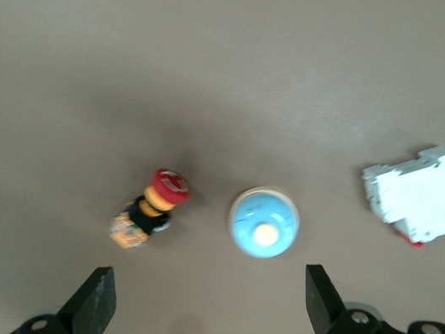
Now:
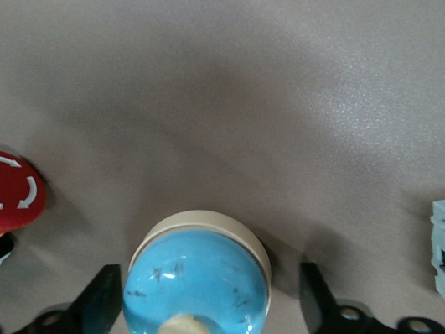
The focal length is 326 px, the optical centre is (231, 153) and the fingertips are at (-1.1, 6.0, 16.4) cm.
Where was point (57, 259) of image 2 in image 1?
[191, 222]
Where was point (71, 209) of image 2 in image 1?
[197, 195]
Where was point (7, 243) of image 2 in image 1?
[168, 215]
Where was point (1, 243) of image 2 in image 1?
[167, 215]
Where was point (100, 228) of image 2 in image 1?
[212, 202]
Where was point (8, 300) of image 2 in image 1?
[165, 246]
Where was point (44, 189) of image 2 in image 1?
[186, 185]
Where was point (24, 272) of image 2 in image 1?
[174, 231]
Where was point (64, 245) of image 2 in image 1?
[194, 214]
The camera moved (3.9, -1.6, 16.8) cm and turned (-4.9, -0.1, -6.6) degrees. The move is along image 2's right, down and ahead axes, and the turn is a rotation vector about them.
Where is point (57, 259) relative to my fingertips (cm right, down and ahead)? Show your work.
Same point in image 1: (191, 222)
Lens distortion: small
Without the rotation = (191, 222) rotated by (4.9, 0.1, 6.6) degrees = (186, 188)
Parallax in x = 186 - 57 = 129 px
Pixels from centre = 186 - 231 = -45 px
Depth = (focal length · move right - pixels from centre · move ahead) / parallax = (326 · 3.9 - (-45) · 16.8) / 129 = (1271.4 - (-756)) / 129 = 2027.4 / 129 = 15.7 cm
Right of the camera ≈ -8.5 cm
Down from the camera ≈ 5.2 cm
From the fingertips = (right, down, depth) - fingertips = (-8.5, 5.2, 15.7) - (-1.1, 6.0, 16.4) = (-7.4, -0.8, -0.7) cm
Would closing now pinch that exact spot? no
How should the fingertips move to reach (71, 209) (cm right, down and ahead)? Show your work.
Same point in image 1: (197, 195)
Lens distortion: small
Without the rotation = (197, 195) rotated by (4.9, 0.1, 6.6) degrees = (195, 163)
Parallax in x = 195 - 71 = 124 px
Pixels from centre = 195 - 231 = -36 px
Depth = (focal length · move right - pixels from centre · move ahead) / parallax = (326 · 3.9 - (-36) · 16.8) / 124 = (1271.4 - (-604.8)) / 124 = 1876.2 / 124 = 15.1 cm
Right of the camera = (x - centre x) · depth / focal length = (71 - 231) · 15.1 / 326 = -7.4 cm
Down from the camera = (y - centre y) · depth / focal length = (209 - 153) · 15.1 / 326 = 2.6 cm
From the fingertips = (right, down, depth) - fingertips = (-7.4, 2.6, 15.1) - (-1.1, 6.0, 16.4) = (-6.3, -3.4, -1.3) cm
Would closing now pinch that exact spot? no
